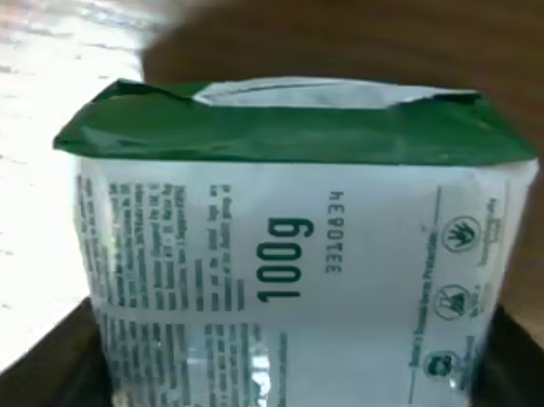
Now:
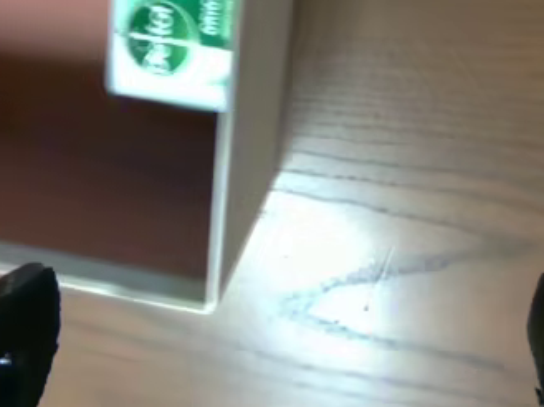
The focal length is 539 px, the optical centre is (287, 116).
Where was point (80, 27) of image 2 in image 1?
out of view
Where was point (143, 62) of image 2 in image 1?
out of view
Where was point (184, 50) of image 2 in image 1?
out of view
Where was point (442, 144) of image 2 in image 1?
out of view
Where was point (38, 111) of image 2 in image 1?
out of view
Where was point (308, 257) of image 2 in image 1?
out of view
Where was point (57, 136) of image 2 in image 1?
out of view
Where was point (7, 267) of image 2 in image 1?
out of view
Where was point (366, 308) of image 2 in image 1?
out of view
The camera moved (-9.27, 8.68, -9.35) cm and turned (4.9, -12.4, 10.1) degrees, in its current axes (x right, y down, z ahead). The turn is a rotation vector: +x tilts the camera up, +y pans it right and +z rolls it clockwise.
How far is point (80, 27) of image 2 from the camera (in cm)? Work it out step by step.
In image 1: out of view, so can't triangulate
Estimated depth ~ 22.2 cm
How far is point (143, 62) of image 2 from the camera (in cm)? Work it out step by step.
In image 1: out of view, so can't triangulate
Estimated depth ~ 18.1 cm
